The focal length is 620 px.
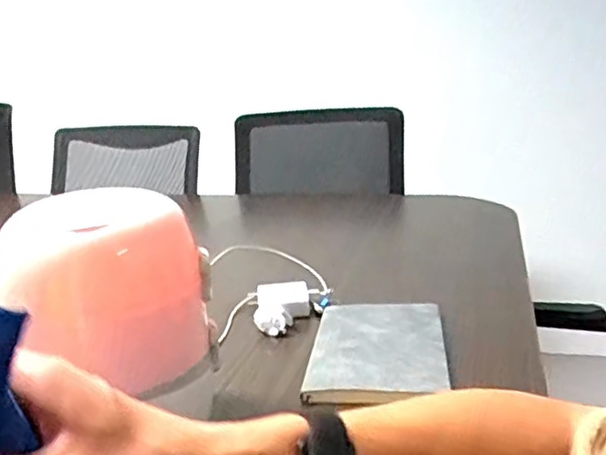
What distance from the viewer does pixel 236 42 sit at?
1469 mm

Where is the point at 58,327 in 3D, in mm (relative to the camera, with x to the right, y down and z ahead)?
(-191, 78, 486)

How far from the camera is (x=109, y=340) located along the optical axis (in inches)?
19.49

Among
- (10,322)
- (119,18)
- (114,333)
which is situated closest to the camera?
(10,322)

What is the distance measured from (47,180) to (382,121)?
3.102ft

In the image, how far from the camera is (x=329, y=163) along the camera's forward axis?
1.66 metres

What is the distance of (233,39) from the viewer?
57.92 inches

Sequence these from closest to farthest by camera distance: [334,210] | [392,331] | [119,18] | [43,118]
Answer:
[392,331] < [334,210] < [119,18] < [43,118]

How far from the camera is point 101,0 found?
1.55 metres

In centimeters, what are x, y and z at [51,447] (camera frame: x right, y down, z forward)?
(-10.9, 9.5, 26.9)

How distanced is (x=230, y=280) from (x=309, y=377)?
45.1 cm

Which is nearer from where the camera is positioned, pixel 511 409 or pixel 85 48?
pixel 511 409

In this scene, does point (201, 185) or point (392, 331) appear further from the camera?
point (201, 185)

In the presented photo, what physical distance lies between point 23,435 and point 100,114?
1723 millimetres

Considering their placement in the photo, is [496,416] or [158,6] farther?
[158,6]

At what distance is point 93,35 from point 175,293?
134.8 centimetres

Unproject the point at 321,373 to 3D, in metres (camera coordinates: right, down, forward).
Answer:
(0.019, 0.150, 0.644)

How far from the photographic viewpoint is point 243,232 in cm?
155.1

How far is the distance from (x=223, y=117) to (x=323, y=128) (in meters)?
0.30

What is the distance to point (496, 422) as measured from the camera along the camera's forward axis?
14.86 inches

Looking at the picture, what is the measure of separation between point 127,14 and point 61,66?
347 millimetres

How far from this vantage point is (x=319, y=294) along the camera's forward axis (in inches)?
32.85

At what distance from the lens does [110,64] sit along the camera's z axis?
1.72 meters
